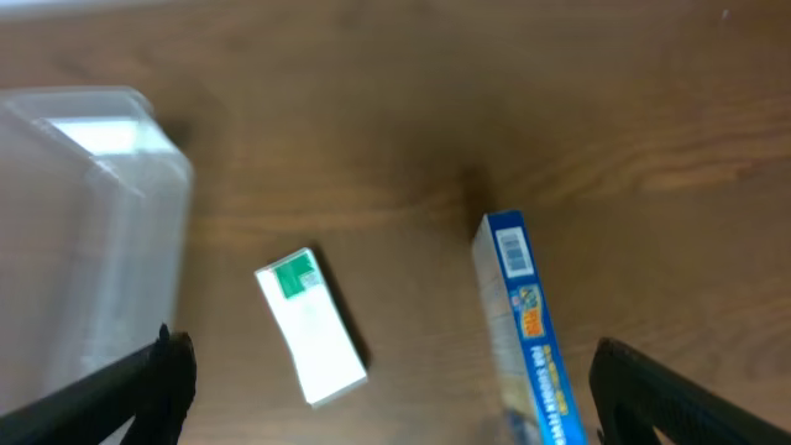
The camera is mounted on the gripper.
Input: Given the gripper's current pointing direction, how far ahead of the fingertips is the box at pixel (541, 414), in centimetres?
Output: Approx. 10.3 centimetres
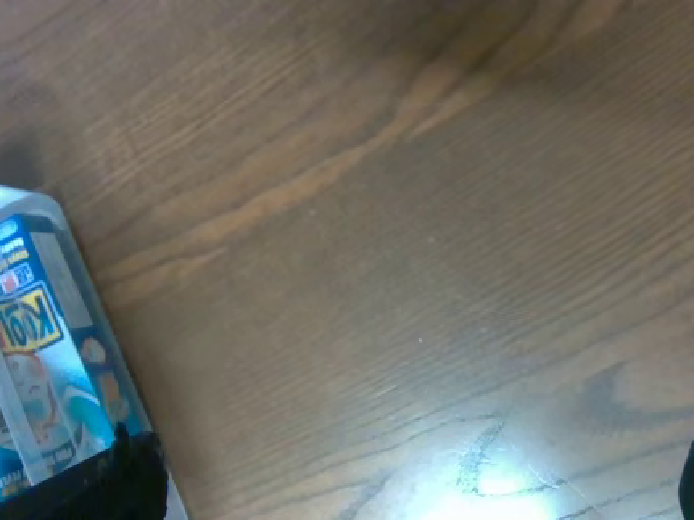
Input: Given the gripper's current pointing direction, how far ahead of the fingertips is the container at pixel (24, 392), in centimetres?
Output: Approx. 20.8 centimetres
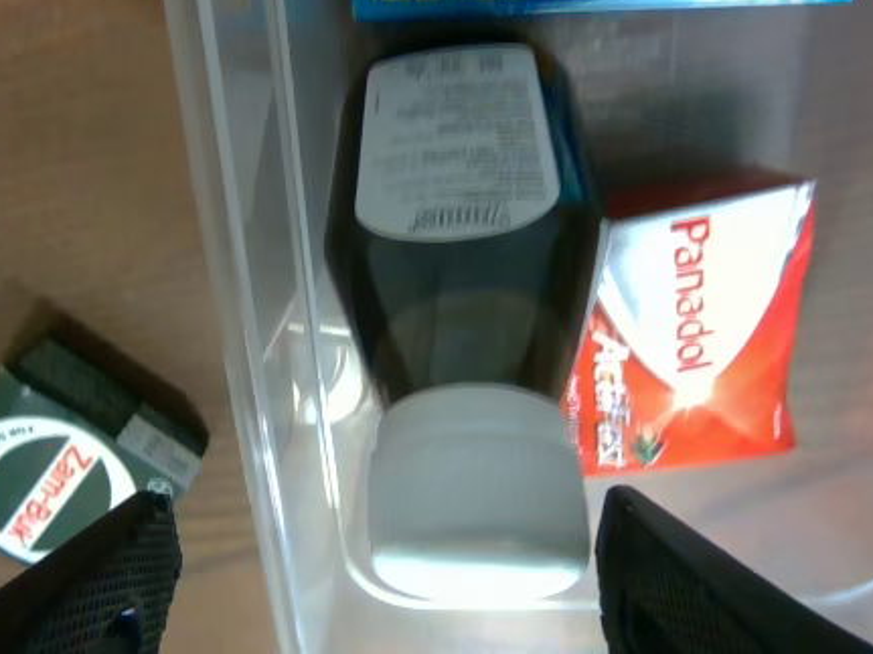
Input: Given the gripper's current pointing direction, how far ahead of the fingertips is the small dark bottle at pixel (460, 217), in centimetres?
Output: Approx. 3.3 centimetres
